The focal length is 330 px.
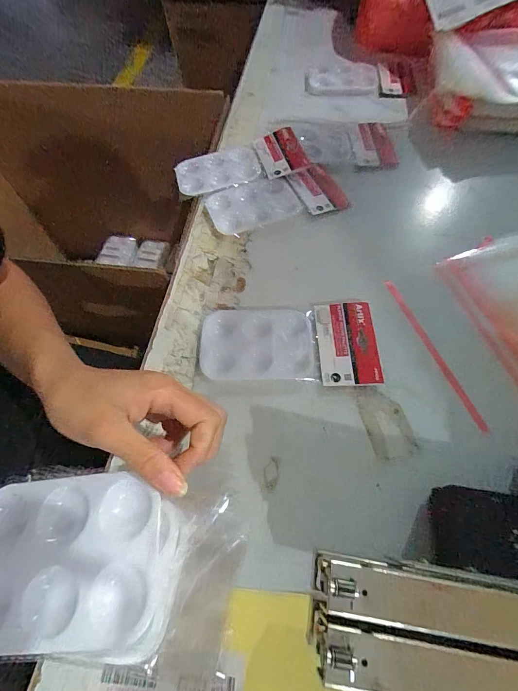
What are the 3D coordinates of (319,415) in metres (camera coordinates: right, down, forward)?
(0.063, 0.073, 0.337)

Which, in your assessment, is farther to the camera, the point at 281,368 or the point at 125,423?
the point at 281,368

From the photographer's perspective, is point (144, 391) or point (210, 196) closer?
point (144, 391)

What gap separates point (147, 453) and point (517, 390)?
1.227 ft

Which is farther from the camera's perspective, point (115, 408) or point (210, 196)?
point (210, 196)

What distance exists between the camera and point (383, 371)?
0.350 meters

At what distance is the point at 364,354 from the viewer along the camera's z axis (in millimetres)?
356

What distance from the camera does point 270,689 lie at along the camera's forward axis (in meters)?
0.245

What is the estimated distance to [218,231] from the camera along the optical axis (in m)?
0.455

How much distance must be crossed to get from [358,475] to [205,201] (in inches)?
15.95

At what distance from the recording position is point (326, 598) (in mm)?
179

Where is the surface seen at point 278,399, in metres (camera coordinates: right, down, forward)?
(0.020, 0.057, 0.344)

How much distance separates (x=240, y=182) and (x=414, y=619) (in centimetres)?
50.7

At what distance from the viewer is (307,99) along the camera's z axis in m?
0.623

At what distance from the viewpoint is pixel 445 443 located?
1.045ft

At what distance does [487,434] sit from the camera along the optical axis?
32.0 cm

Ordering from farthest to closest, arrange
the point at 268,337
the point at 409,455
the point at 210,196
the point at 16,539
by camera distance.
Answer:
the point at 210,196 → the point at 268,337 → the point at 409,455 → the point at 16,539

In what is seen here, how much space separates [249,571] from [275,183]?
0.470 metres

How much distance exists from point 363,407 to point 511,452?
14.0cm

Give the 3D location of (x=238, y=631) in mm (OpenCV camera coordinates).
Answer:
(-16, 230, 261)

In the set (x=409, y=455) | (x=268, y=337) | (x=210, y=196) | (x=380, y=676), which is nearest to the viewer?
(x=380, y=676)

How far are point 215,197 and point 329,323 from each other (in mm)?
257

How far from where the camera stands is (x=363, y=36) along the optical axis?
0.711 meters
